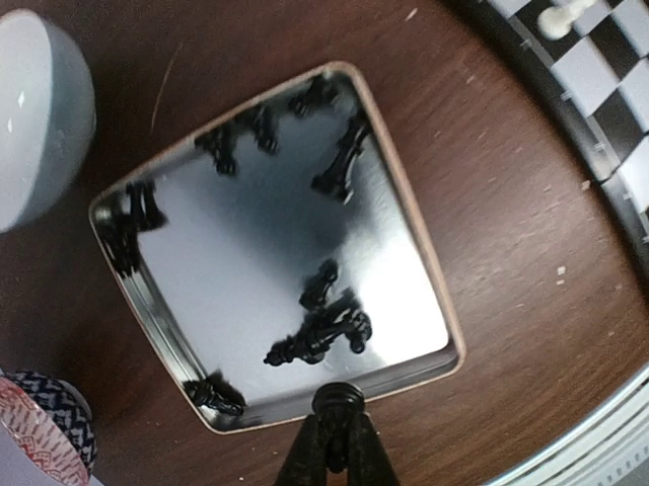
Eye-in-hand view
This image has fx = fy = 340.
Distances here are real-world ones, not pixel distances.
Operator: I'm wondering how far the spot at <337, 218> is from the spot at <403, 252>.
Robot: About 3.8 cm, straight-line.
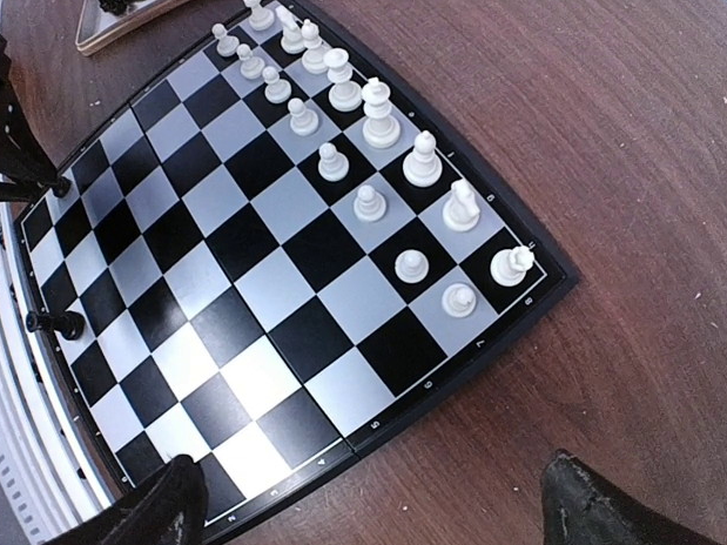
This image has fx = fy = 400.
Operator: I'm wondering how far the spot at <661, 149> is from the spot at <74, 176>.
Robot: About 40.5 cm, straight-line.
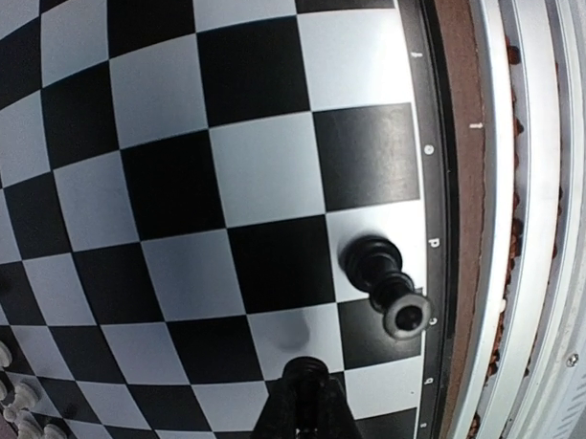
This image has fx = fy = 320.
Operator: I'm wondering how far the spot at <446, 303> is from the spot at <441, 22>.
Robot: About 10.9 cm, straight-line.
